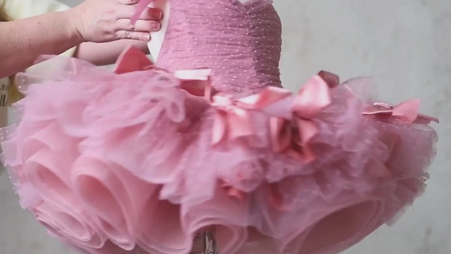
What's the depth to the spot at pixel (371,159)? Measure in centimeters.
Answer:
123.0
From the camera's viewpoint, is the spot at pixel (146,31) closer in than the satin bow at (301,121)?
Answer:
No
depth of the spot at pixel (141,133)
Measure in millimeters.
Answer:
1193
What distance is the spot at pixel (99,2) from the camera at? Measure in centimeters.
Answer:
164.1
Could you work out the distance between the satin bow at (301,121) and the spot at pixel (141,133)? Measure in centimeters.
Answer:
27.0
